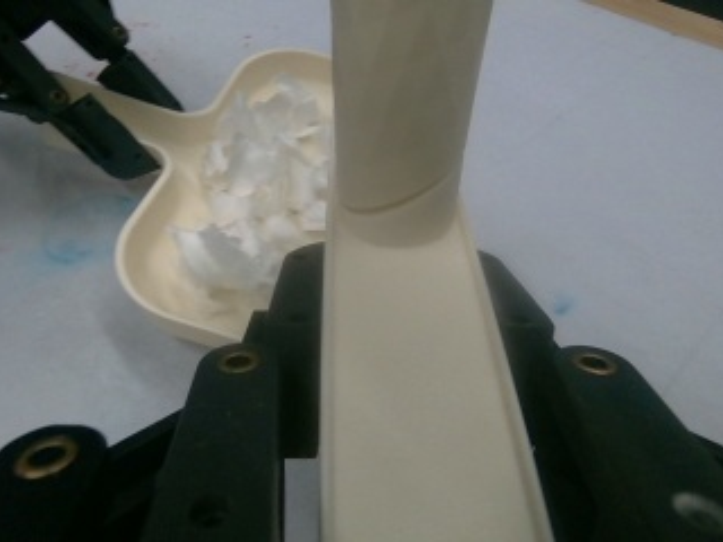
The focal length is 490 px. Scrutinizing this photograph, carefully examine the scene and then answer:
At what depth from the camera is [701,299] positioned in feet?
0.676

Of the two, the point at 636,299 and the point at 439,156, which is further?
the point at 636,299

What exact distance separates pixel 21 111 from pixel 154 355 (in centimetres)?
11.5

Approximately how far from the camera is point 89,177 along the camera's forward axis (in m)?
0.247

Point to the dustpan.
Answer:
[150,272]

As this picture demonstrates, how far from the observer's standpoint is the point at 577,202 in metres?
0.241

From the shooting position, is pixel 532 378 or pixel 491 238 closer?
pixel 532 378

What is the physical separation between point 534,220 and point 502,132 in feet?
0.228

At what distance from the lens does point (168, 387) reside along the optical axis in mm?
175

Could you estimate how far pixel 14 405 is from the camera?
0.557 ft

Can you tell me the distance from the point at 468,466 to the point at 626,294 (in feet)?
0.562

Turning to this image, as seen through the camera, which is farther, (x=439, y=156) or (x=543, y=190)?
(x=543, y=190)

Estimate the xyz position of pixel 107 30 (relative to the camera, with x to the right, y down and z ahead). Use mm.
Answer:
(-115, -109, 216)

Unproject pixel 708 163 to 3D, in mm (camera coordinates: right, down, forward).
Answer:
(183, -57, 263)

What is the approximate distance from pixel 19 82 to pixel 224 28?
0.641 feet

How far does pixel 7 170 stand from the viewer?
0.249 m

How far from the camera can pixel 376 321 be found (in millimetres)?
83

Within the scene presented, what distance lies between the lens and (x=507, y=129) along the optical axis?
27.9 centimetres
